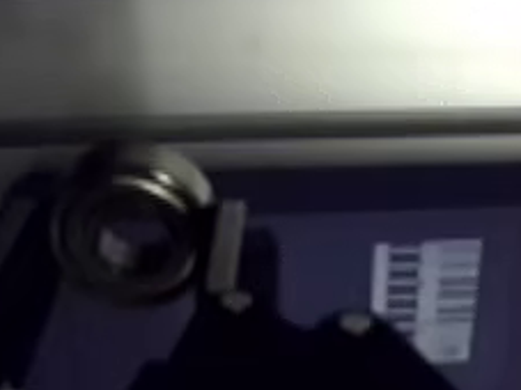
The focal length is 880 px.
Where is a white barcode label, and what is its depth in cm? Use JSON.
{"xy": [421, 271], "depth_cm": 28.7}
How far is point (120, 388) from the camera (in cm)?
30.5
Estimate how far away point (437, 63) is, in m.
0.264
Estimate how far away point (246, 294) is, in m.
0.146
